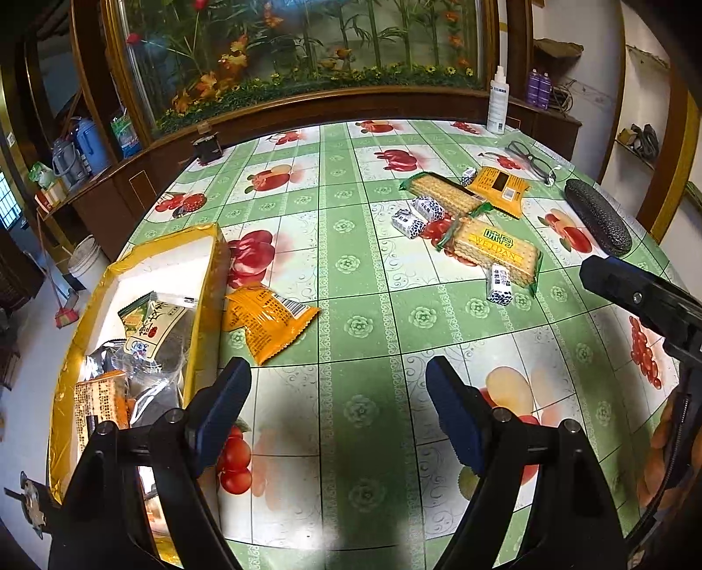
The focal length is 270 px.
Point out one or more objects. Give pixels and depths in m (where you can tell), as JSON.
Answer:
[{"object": "yellow-taped foam box", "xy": [206, 289], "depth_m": 0.197}, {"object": "orange printed pack", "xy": [99, 402]}, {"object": "green-and-white packet", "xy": [150, 327], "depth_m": 0.174}, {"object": "orange snack pouch", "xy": [268, 318], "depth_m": 0.200}]

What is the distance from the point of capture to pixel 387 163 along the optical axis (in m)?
0.387

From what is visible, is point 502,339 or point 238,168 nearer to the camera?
point 502,339

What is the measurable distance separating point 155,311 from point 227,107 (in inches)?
48.40

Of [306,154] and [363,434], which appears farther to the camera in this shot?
[306,154]

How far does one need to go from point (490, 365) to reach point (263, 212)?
11.96 inches

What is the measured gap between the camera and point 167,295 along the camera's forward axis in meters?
0.252

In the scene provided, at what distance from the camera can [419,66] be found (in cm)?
93.9

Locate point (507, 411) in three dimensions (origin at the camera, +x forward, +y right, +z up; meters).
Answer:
(0.069, 0.056, -0.041)

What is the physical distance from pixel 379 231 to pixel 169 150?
1.327m

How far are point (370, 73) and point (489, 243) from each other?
1199 millimetres

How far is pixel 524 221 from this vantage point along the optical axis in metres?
0.272

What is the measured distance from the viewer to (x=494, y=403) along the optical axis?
6.01 inches

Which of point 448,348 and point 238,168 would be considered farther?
point 238,168

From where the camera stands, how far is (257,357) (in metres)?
0.192

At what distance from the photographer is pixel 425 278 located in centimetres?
23.1

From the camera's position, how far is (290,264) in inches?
10.36

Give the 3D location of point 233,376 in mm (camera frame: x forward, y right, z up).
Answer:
(95, -40, -34)
